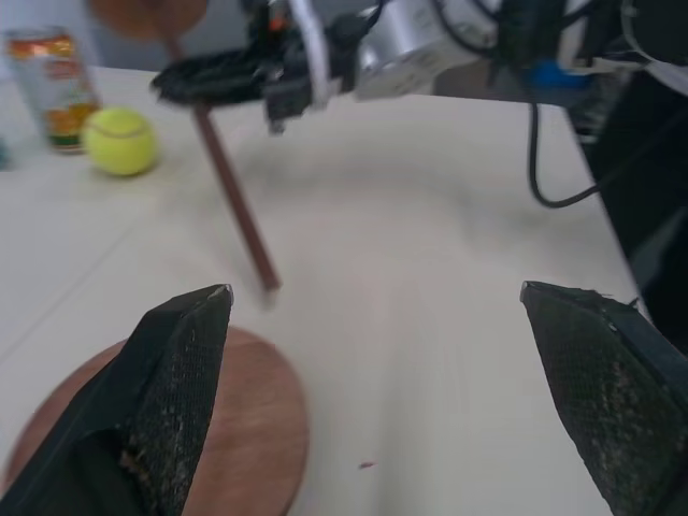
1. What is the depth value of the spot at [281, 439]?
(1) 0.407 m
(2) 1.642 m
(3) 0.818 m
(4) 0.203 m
4
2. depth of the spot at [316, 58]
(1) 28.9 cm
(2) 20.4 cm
1
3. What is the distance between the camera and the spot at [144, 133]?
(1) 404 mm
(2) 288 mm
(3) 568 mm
1
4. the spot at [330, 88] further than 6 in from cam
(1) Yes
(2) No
1
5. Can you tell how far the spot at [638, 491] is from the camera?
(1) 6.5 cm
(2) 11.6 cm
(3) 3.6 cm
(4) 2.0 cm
1
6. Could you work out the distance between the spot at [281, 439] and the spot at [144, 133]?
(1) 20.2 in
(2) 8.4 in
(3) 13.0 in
3
